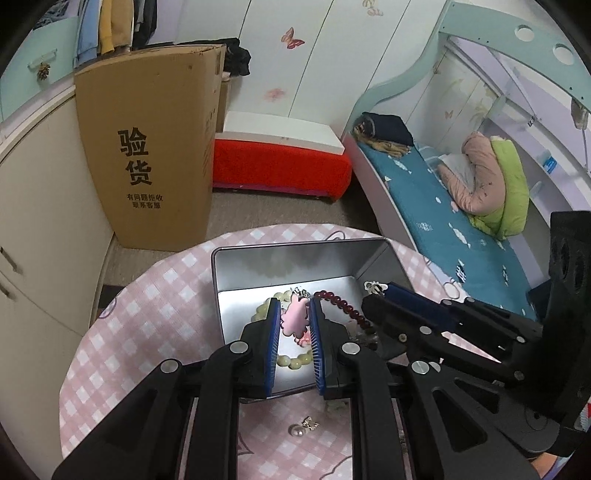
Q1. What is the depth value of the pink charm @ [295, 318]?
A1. 12.4 cm.

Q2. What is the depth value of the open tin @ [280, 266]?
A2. 17.6 cm.

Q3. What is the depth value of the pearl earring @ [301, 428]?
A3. 13.7 cm.

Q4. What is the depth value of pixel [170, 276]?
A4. 18.4 cm.

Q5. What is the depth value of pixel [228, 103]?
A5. 88.6 cm.

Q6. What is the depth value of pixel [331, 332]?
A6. 9.0 cm.

